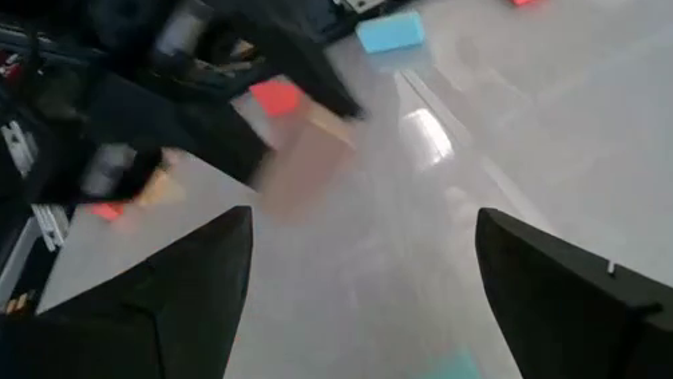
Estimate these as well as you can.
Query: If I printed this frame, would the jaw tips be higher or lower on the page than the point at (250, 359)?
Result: higher
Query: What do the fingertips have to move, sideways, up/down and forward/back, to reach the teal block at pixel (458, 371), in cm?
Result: right: 5.4 cm; down: 11.7 cm; forward: 6.4 cm
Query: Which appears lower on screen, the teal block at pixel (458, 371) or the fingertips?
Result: the teal block at pixel (458, 371)
